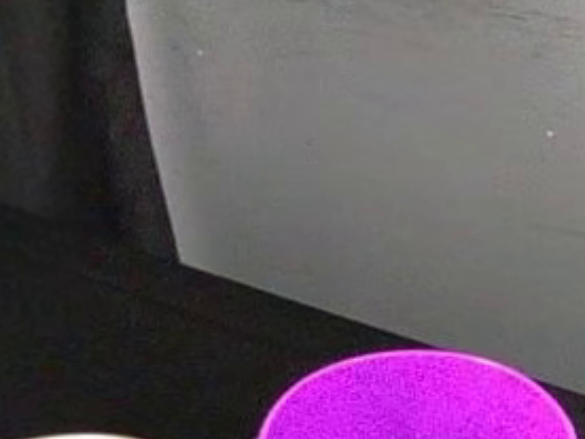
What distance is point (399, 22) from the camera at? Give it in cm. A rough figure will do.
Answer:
~76 centimeters
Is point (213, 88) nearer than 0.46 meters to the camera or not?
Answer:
Nope
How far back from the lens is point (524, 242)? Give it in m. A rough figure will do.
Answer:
~0.76 meters
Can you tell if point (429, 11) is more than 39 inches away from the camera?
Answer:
Nope
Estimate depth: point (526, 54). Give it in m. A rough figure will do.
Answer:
~0.69 meters
